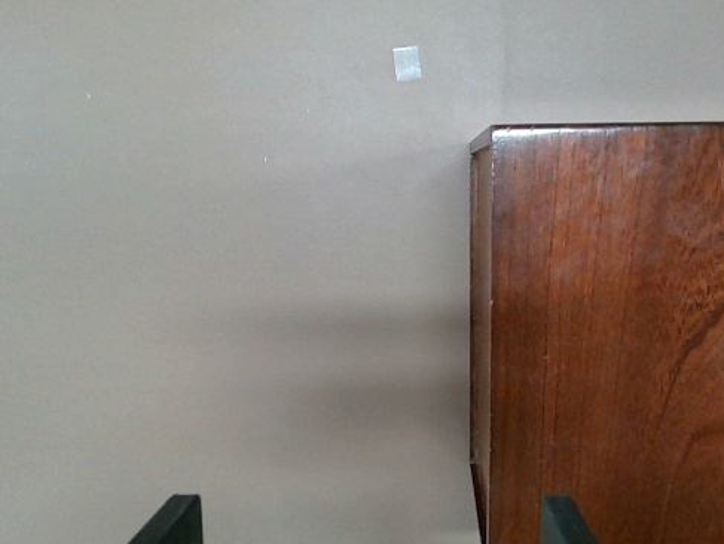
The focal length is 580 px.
Estimate depth: pixel (113, 400). About 64.2 centimetres
How far does the camera sit from pixel (675, 272)? About 35.4 centimetres
Okay, pixel (696, 42) versus pixel (715, 373): which one's closer to the camera? Pixel (715, 373)
How far does pixel (113, 400) sit from pixel (675, 272)? About 56.9 centimetres
Which sits in front relative to the camera, pixel (684, 333) or pixel (104, 427)? Pixel (684, 333)
